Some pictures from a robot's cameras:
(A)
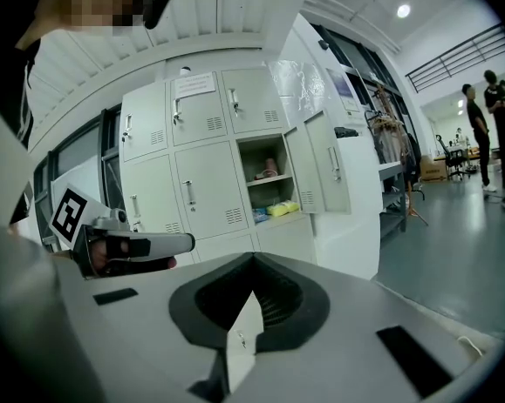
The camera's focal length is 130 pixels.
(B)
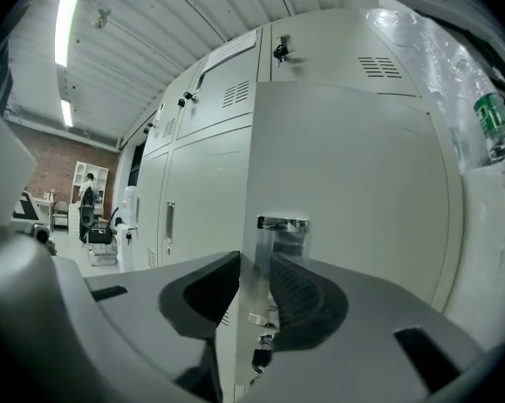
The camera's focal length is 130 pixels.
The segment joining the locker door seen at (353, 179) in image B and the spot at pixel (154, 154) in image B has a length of 0.59 metres.
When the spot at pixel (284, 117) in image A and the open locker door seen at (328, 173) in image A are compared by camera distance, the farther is the spot at pixel (284, 117) in image A.
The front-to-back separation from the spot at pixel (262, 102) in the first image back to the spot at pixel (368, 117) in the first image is 0.66 metres.
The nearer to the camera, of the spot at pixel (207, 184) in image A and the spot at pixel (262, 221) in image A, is the spot at pixel (207, 184) in image A.
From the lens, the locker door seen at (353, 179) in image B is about 0.13 metres away.
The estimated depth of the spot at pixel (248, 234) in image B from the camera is 0.20 metres.
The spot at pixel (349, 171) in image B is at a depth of 0.14 metres.
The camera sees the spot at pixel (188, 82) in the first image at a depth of 0.51 metres.
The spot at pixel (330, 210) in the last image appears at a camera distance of 0.14 metres.
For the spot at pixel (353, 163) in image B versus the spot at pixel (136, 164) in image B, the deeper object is the spot at pixel (136, 164) in image B.
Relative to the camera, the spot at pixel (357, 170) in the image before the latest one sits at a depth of 0.60 metres.
